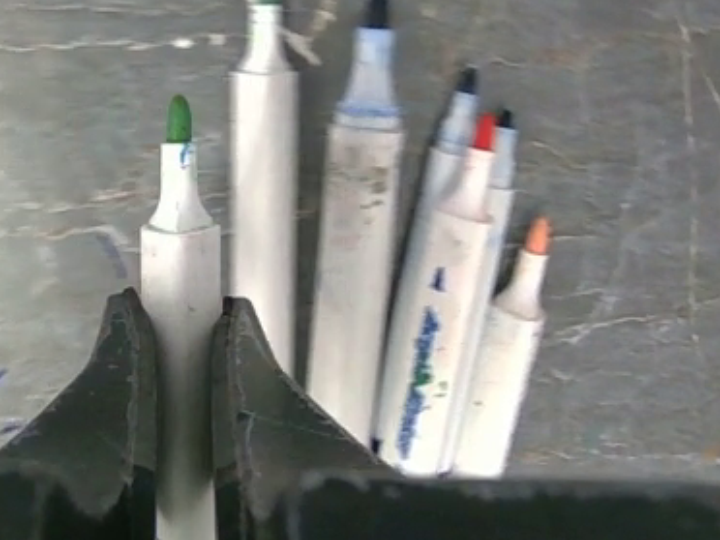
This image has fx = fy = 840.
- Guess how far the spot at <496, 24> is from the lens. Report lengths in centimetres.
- 17.6 centimetres
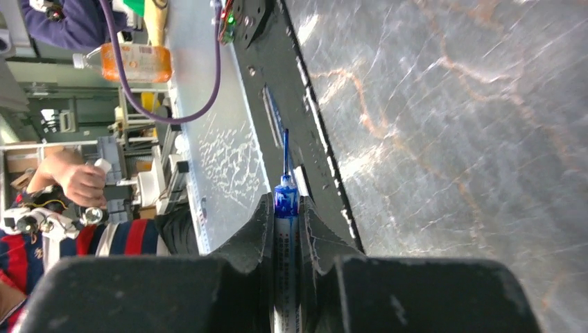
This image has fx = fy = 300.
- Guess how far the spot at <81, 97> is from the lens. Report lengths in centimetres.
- 363.1 centimetres
